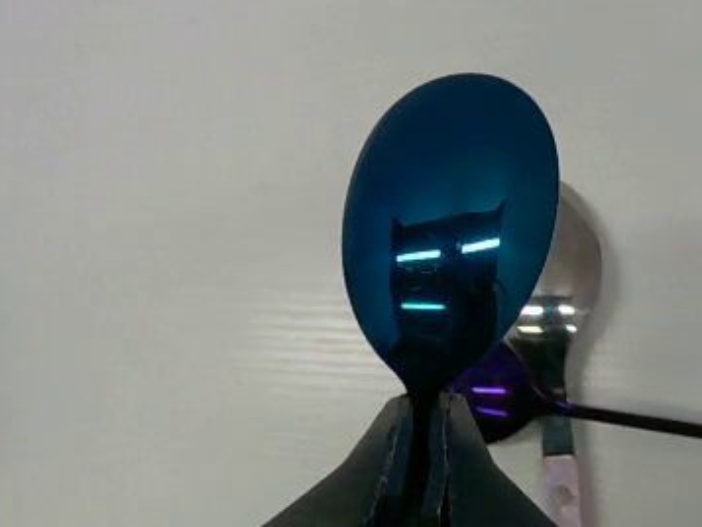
* **camera range to point 663,260:** 24.5 cm
* **point 647,26 distance from point 225,400:** 21.1 cm
* **point 278,36 distance from point 50,339:** 16.7 cm
* **Euclidean distance point 614,419 to point 32,345:** 25.9 cm
* **camera range to point 647,26:** 25.9 cm
* **camera depth of point 32,345:** 36.7 cm
